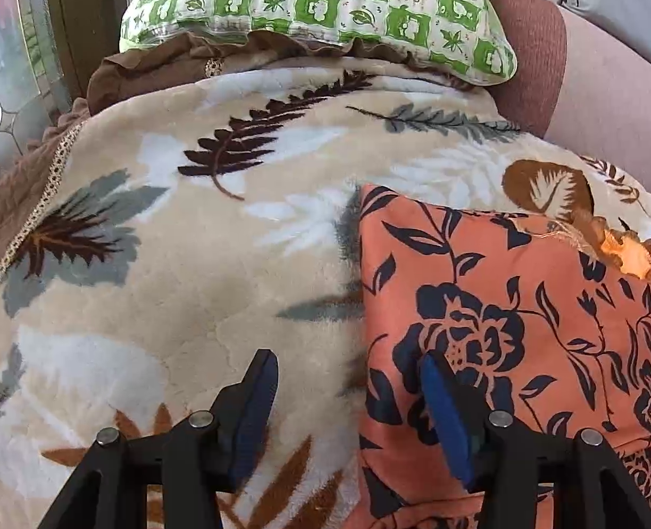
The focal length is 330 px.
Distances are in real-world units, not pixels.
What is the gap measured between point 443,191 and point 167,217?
0.650 ft

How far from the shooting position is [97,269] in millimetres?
171

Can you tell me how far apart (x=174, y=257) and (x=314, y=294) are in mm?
87

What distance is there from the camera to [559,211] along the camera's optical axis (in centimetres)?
24.2

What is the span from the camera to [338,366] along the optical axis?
148 millimetres

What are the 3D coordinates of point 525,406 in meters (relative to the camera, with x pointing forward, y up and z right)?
(0.114, -0.063, 0.087)

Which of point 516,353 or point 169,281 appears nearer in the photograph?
point 516,353

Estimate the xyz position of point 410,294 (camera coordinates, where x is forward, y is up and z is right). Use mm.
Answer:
(141, -13, 38)

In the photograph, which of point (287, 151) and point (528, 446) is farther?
point (287, 151)

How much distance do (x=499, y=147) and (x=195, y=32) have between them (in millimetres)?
361

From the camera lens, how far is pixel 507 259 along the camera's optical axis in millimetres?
163

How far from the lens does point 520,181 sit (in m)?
0.255

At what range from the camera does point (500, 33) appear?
0.942 ft

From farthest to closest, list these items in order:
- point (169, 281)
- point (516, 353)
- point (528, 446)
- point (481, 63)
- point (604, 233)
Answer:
point (481, 63)
point (604, 233)
point (169, 281)
point (516, 353)
point (528, 446)

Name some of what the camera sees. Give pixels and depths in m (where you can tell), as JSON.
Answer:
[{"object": "pink bolster", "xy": [640, 131]}, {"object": "beige leaf-print blanket", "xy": [161, 253], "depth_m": 0.181}]

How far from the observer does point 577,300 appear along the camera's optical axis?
0.501 feet

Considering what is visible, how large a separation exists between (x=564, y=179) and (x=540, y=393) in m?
0.274

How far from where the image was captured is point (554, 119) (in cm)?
33.9
